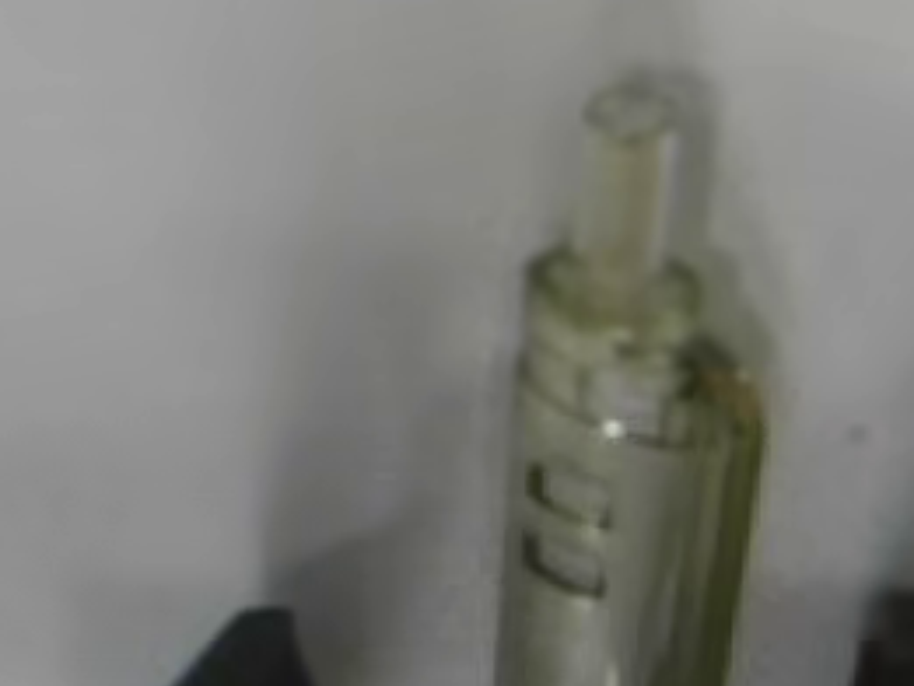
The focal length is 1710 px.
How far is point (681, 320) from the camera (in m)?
0.10
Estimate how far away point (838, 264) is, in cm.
10.7
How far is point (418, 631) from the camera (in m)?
0.12
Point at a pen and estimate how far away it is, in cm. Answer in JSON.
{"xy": [639, 428], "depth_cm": 10.3}
